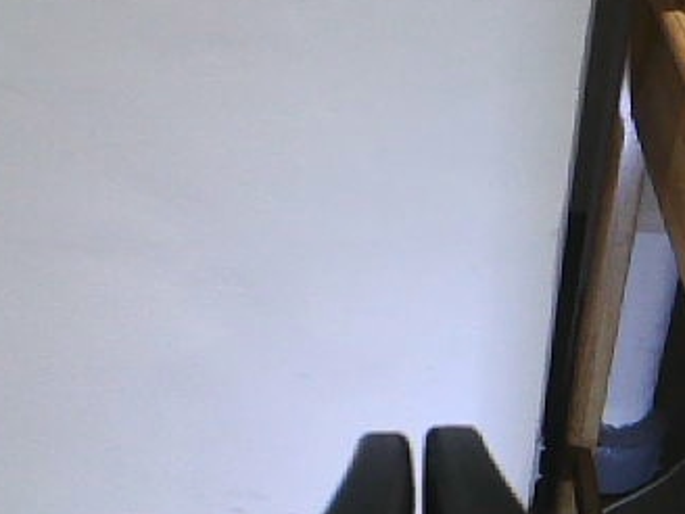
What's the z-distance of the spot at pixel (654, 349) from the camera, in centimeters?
About 116.8 centimeters from the camera.
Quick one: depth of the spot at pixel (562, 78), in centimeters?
71.9 centimeters from the camera.
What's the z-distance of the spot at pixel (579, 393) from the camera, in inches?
44.8 inches or so.
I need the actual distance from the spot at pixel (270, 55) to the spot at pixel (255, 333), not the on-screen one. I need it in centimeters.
Roughly 25.6 centimeters.
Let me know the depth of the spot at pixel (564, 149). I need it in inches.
Approximately 29.6 inches.
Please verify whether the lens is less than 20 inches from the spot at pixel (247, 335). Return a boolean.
false
